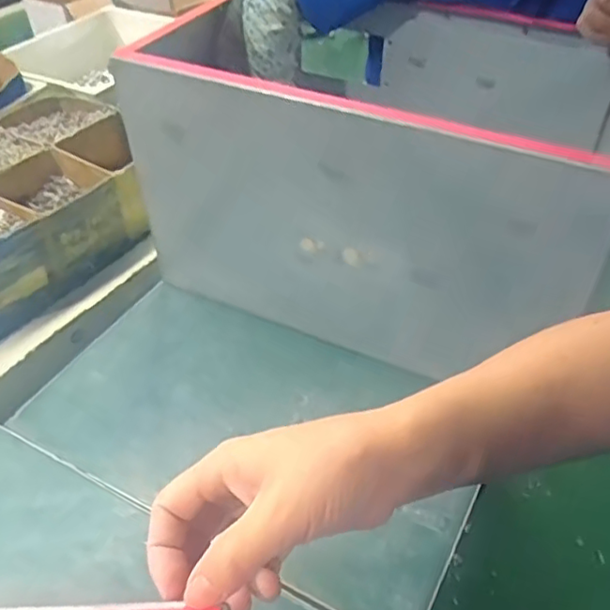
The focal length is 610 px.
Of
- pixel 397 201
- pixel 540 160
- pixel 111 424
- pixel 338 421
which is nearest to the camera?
pixel 338 421

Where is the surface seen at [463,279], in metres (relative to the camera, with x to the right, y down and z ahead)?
(0.160, -0.026, 0.619)

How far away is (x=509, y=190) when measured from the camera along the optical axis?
0.55 meters

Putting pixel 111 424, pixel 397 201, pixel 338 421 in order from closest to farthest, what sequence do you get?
pixel 338 421, pixel 397 201, pixel 111 424

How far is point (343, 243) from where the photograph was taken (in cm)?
65.3

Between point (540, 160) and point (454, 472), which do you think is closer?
point (454, 472)

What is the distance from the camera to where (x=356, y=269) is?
0.67 meters

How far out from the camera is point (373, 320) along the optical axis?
70.7 centimetres

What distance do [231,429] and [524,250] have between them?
14.61 inches

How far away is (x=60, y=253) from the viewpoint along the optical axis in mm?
806

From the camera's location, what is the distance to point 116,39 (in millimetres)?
1421

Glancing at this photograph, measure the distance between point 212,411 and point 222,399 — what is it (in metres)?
0.02

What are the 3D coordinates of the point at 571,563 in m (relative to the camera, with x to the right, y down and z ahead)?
(0.576, 0.558, 1.280)

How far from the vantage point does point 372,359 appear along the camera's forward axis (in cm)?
74.6

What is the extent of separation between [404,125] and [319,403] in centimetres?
32.7

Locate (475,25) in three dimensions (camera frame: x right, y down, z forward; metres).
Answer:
(0.207, -0.338, 0.761)

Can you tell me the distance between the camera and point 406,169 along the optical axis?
57.7cm

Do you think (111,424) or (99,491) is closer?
(99,491)

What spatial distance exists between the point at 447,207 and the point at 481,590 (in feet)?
3.26

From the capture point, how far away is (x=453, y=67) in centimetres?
83.0

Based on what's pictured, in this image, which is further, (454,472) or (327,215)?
(327,215)

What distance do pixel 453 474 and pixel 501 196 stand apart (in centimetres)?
35.6

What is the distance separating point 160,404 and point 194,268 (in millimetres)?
177
